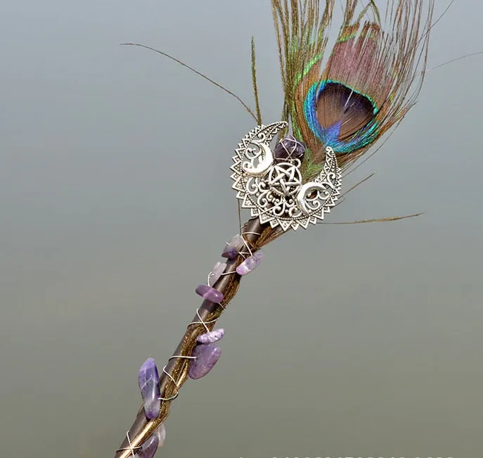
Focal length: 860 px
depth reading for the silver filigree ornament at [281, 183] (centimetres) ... 30.7
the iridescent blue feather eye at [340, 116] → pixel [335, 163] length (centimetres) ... 1.9
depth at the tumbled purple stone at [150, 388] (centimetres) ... 30.6
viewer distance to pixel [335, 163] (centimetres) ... 31.0
